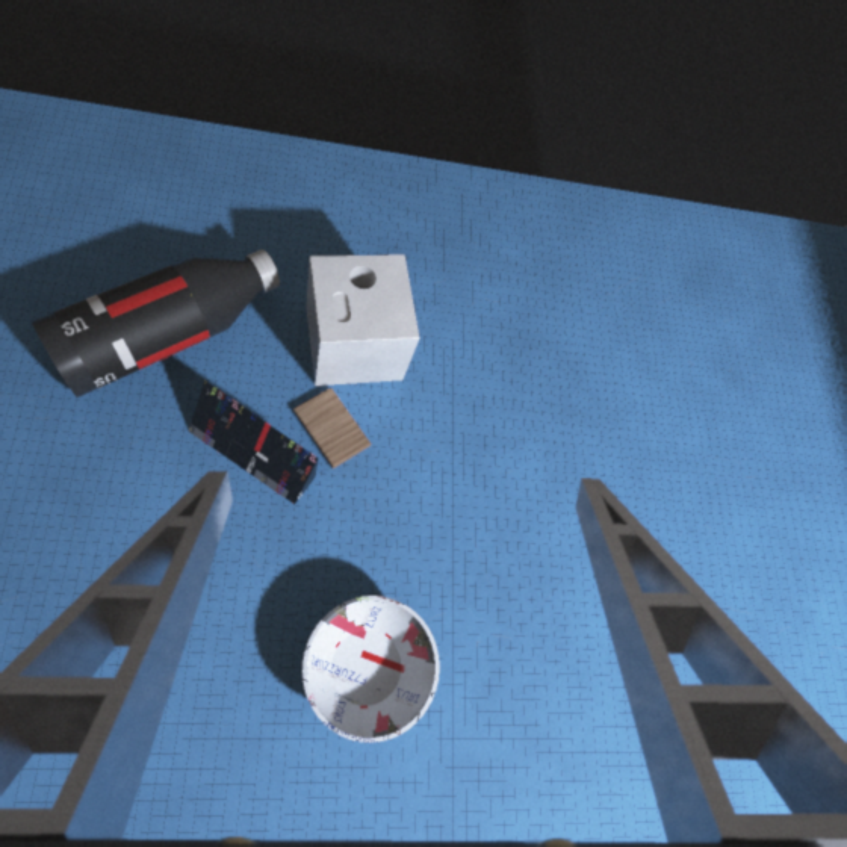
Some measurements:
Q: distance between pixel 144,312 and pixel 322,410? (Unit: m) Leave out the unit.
0.140
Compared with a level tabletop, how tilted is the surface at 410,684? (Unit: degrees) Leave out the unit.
52
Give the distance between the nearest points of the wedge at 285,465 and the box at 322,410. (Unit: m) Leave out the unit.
0.014
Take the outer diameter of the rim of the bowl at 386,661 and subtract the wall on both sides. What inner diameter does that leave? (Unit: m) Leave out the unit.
0.081
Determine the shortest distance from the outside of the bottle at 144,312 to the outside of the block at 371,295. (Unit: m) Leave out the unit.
0.021
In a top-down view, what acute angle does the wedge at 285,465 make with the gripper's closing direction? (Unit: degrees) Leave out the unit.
32
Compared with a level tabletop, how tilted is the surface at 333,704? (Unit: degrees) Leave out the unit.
54
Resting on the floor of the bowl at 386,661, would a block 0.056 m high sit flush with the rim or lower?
No
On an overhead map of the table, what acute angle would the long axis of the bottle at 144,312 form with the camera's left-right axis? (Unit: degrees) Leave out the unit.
34
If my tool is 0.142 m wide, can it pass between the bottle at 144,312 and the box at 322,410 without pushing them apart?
No
